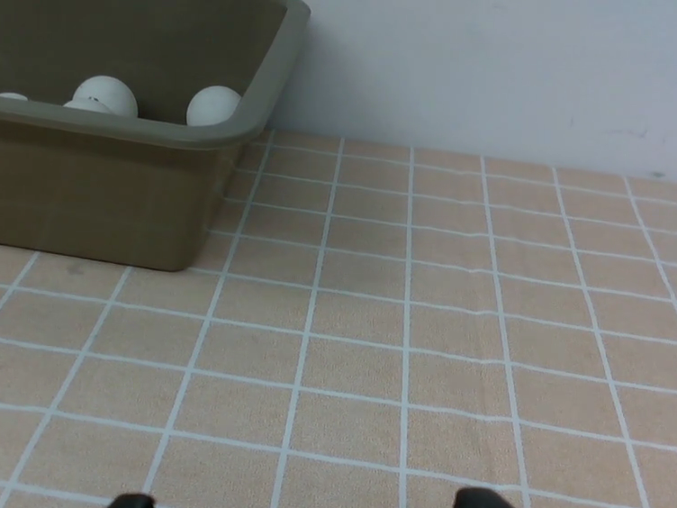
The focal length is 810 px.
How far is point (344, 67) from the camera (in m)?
0.542
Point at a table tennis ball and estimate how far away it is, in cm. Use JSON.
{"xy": [101, 88], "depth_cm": 50.7}
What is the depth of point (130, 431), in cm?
32.5
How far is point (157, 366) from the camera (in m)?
0.358
